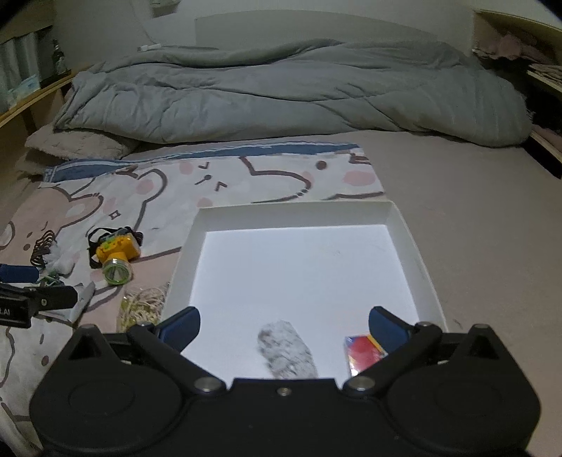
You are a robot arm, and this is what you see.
What depth does the camera see the spot at 265,335 at (metres)? Number only.

0.263

The spot at 294,316 from the spot at 373,52, distance (metres)? Number only.

1.014

Say how much deeper the spot at 291,31 sits than the spot at 294,316. Measure in metres. Number only.

0.562

Along the viewing direction, how far away is the spot at 420,90 (metres)? Number only.

0.673

Is it the spot at 373,52 or the spot at 122,97 that's farther from the camera?

spot at 373,52

Tell me the distance from the camera to the spot at 115,67. Measure in metres. Number only.

0.669

Measure how far the spot at 291,31 and the spot at 115,67 are from each other. Measure in metres. Number only.

0.755

